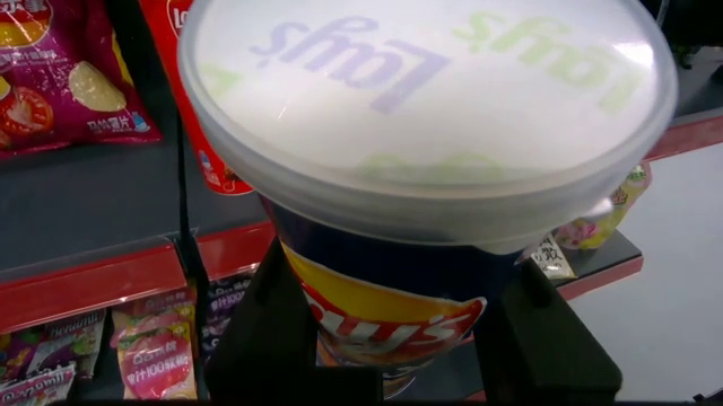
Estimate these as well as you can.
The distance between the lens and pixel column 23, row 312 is 28.1 centimeters.
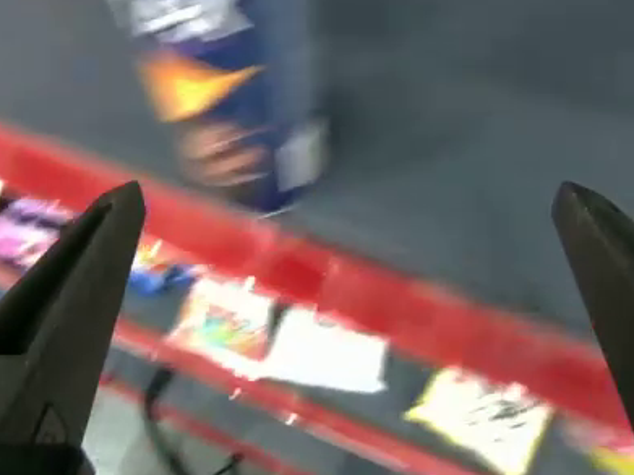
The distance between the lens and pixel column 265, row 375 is 63.3 centimeters.
